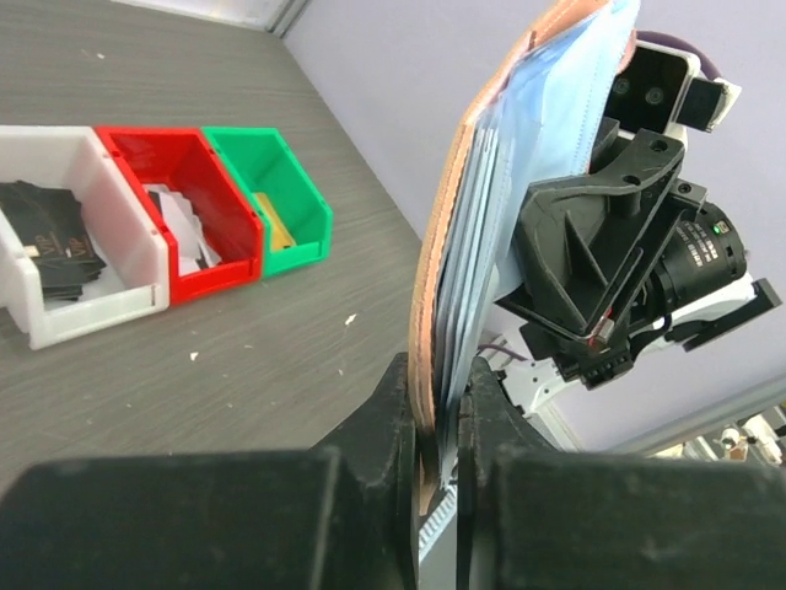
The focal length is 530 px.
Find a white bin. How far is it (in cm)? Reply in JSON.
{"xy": [48, 156], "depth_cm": 48.7}
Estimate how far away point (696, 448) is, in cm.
133.7
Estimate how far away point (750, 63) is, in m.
0.715
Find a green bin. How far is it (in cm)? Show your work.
Position in the image: (258, 159)
Edges: (249, 127), (306, 263)
Apparent size = sqrt((306 - 249)**2 + (263 - 127)**2) = 147 px
True size ~ 18.4 cm
Depth = focal length * true size / apparent size = 530 * 18.4 / 147 = 66.3 cm
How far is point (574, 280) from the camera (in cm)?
21.6
